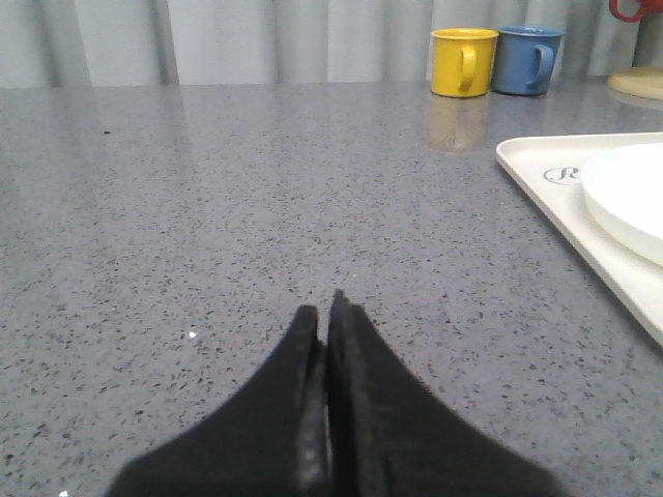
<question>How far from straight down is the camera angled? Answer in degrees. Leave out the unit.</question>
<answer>60</answer>
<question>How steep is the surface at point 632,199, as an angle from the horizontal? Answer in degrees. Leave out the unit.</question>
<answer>5</answer>
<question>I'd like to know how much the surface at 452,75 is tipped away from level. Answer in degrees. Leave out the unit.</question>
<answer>84</answer>
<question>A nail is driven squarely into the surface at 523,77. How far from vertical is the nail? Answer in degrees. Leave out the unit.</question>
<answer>85</answer>
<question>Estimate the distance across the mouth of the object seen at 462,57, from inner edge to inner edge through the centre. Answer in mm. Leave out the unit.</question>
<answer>69</answer>
